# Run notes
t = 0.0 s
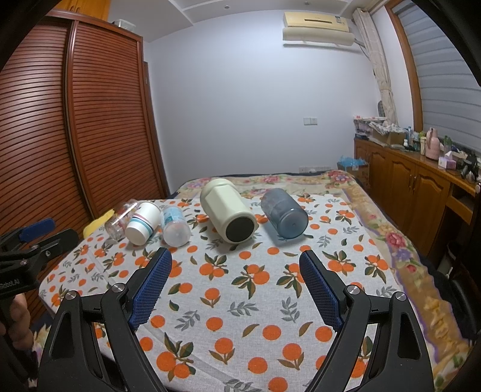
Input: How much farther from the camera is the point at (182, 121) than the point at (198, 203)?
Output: That's about 164.7 cm.
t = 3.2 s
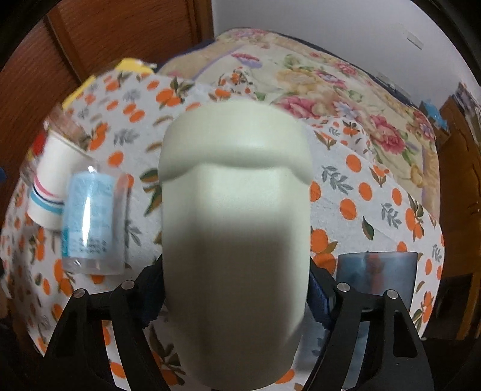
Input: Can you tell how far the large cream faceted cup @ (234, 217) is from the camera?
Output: Around 6.5 cm.
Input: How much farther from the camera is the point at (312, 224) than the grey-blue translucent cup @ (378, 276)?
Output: It's 6.9 cm farther away.
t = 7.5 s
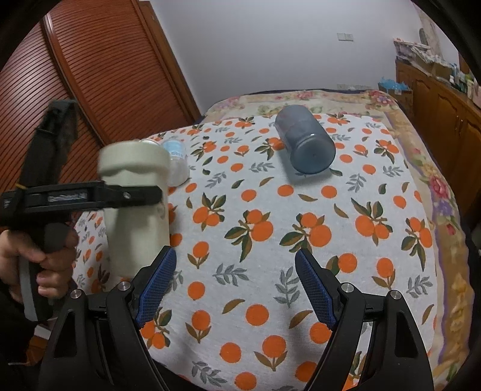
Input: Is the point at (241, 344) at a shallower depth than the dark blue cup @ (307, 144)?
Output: Yes
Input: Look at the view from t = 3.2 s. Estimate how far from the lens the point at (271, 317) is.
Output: I'd say 6.1 cm.
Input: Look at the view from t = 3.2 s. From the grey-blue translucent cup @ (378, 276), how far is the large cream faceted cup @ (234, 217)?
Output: My estimate is 9.2 cm.
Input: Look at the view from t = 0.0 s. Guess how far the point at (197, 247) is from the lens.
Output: Estimated at 33.7 cm.
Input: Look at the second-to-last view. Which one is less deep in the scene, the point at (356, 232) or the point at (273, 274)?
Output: The point at (273, 274) is the nearer one.
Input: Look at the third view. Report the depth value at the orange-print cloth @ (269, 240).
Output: Approximately 19.1 cm.
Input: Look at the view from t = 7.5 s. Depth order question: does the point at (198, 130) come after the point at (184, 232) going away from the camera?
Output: Yes
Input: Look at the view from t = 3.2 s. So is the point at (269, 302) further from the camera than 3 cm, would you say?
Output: Yes
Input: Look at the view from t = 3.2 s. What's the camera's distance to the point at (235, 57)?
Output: The point at (235, 57) sits about 61.0 cm away.
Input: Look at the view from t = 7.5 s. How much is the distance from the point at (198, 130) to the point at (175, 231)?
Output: About 29.5 cm apart.
